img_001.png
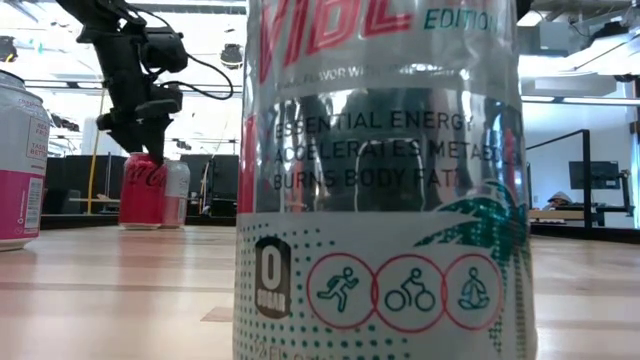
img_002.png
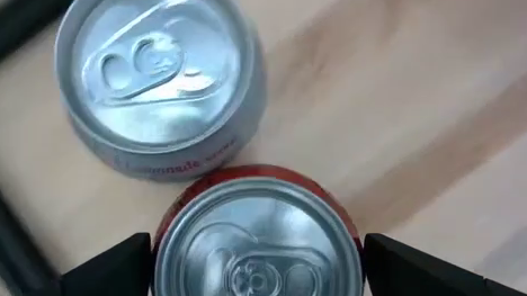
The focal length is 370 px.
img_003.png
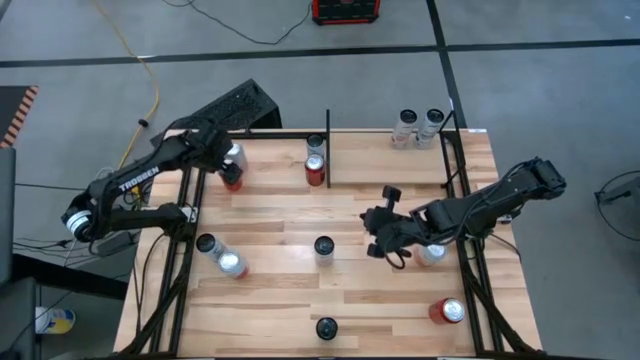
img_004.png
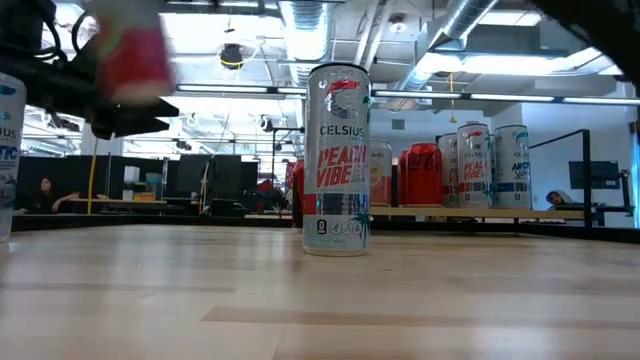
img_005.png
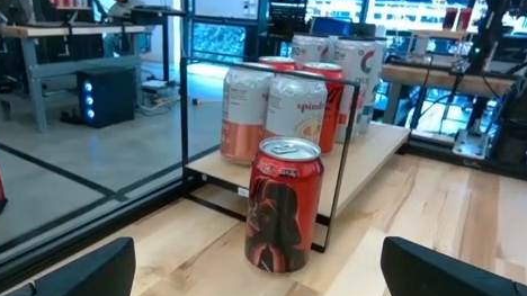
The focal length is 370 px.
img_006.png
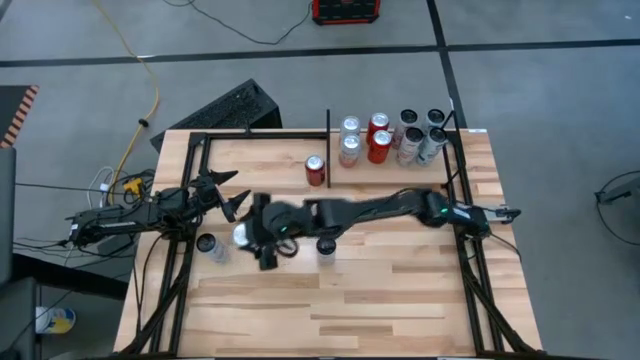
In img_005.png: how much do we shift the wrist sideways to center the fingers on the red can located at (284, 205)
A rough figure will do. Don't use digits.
Right by four centimetres

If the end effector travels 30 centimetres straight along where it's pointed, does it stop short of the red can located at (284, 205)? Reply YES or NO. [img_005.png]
NO

